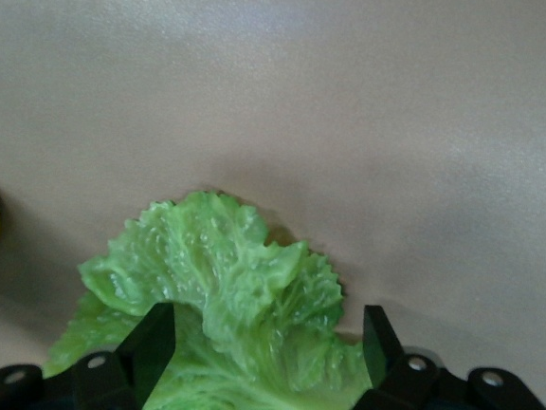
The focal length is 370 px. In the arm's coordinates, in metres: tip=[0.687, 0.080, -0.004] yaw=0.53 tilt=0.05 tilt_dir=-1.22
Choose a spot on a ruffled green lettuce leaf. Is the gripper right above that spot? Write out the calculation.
Ruffled green lettuce leaf: at (228, 287)
Where the gripper would land: (272, 317)
Gap right in the image ≈ -0.014 m
Gap up in the image ≈ 0.025 m
Image right, in the arm's axes = (cos(yaw), sin(yaw)) = (cos(0.53), sin(0.53)) = (0.863, 0.506)
Image up, in the arm's axes = (-sin(yaw), cos(yaw)) = (-0.506, 0.863)
Move = gap right × image right + gap up × image up = -0.014 × (0.863, 0.506) + 0.025 × (-0.506, 0.863) = (-0.025, 0.014) m
Goal = tip + move = (0.687, 0.080) + (-0.025, 0.014) = (0.662, 0.094) m
Length of the move = √((-0.025)² + 0.014²) = 0.029 m
Lined up (within 0.02 m)? 0.029 ≥ 0.02, so no
